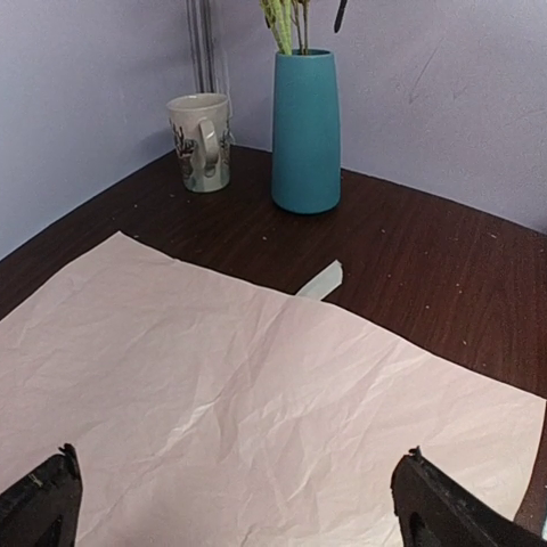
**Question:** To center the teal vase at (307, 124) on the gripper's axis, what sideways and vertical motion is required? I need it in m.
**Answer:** right by 0.08; up by 0.08

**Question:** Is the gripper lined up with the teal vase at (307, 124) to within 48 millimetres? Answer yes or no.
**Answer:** No.

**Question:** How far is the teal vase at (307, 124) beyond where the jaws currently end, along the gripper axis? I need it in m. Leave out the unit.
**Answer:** 0.41

